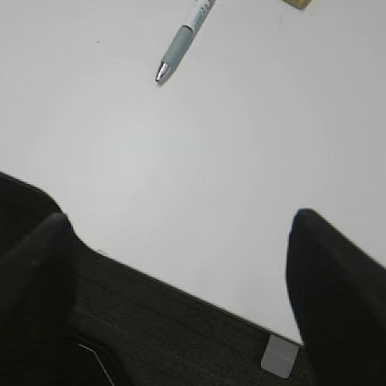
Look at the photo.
the blue-grip pen at (193, 24) left or right of hand ... right
forward reach from the jaw tips to the blue-grip pen at (193, 24) ... 29.1 cm
the blue-grip pen at (193, 24) offset above or below gripper aim (wrist camera) ... up by 0.8 cm
